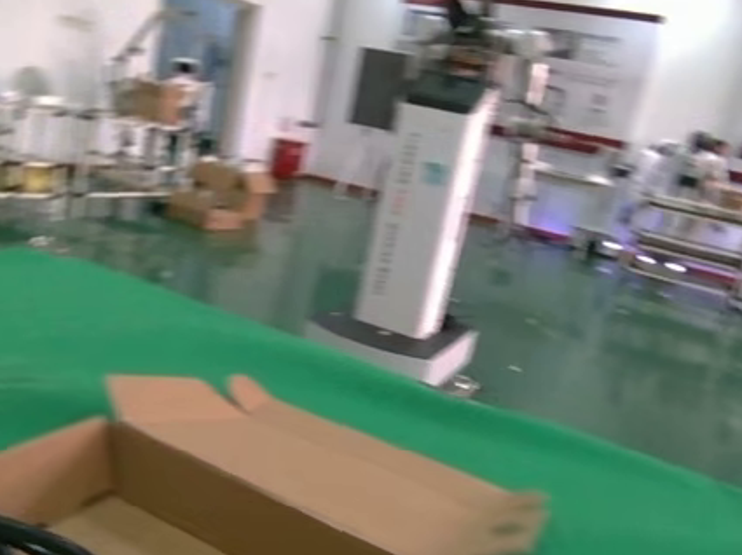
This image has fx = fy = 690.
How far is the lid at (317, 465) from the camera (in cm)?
47.9
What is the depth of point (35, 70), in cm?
492.8
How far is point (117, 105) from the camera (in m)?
5.120
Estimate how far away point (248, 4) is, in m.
6.190
